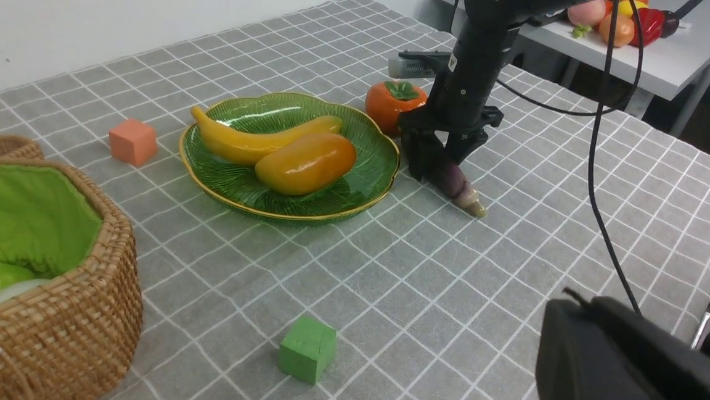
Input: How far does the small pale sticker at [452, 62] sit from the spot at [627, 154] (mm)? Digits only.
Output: 455
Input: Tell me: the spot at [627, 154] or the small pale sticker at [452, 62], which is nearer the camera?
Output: small pale sticker at [452, 62]
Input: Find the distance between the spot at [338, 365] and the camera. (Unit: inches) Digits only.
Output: 19.6
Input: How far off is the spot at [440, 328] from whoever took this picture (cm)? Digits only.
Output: 55.3
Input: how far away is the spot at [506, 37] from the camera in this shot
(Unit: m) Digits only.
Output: 0.557
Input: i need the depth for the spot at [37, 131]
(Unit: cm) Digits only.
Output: 69.9
